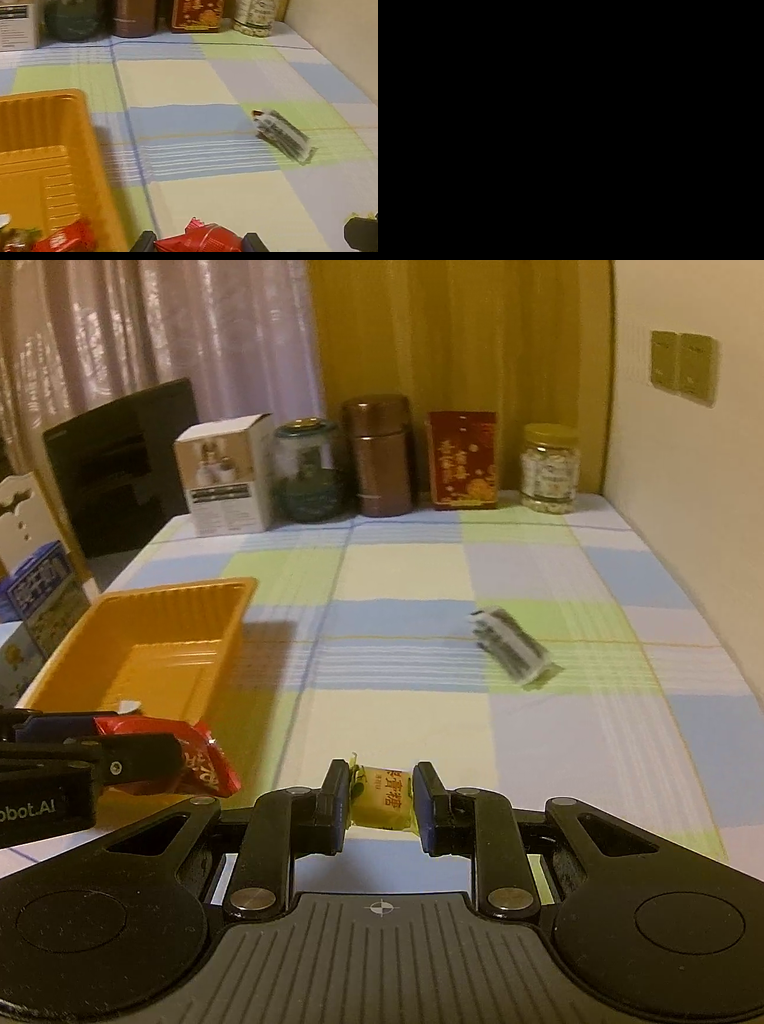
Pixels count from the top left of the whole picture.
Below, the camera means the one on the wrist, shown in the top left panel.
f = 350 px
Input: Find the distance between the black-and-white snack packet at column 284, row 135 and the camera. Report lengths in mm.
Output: 451 millimeters.
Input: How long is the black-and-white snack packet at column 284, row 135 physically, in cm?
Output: 9.9 centimeters.
